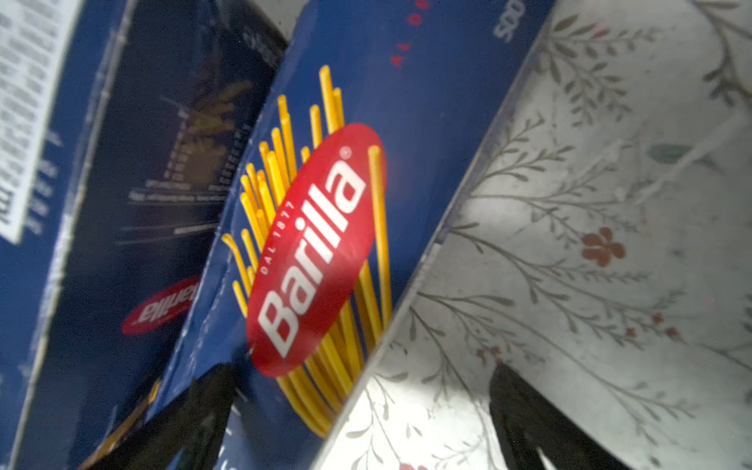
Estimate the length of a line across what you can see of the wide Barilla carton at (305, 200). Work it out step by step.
Real span ≈ 6.7 cm
Endpoints: (238, 172), (428, 252)
Span in the image = √((428 − 238)² + (252 − 172)²) = 206 px
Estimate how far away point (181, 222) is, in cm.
8.1
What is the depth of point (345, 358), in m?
0.083
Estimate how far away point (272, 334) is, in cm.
8.4
